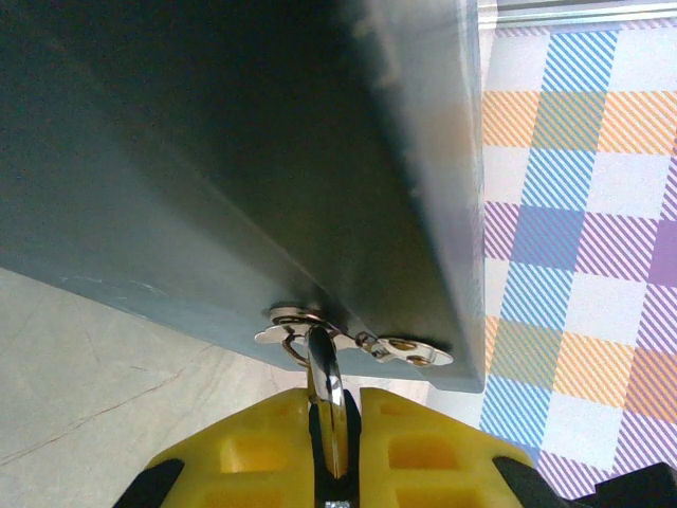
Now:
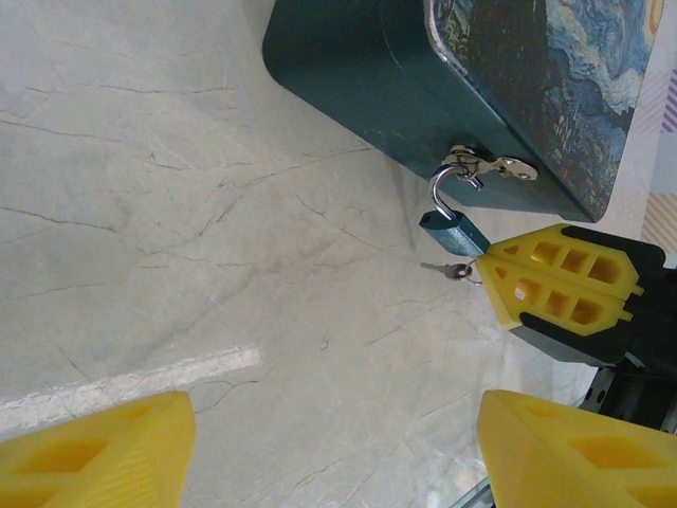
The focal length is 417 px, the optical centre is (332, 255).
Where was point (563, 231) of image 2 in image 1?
moved
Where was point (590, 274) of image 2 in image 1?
out of view
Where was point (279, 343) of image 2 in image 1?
out of view
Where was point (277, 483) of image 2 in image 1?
out of view
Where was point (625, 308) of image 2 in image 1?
out of view
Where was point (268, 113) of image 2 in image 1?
out of view
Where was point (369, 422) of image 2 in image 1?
out of view
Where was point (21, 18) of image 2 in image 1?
out of view
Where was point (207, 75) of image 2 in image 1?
out of view
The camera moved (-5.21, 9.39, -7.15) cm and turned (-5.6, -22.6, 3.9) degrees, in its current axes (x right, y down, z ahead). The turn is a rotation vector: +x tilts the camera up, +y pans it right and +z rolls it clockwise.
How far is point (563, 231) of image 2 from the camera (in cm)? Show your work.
Same point in image 1: it moved, so can't triangulate
Depth ~ 18.6 cm
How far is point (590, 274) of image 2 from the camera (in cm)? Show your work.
Same point in image 1: out of view, so can't triangulate
Depth ~ 18.0 cm
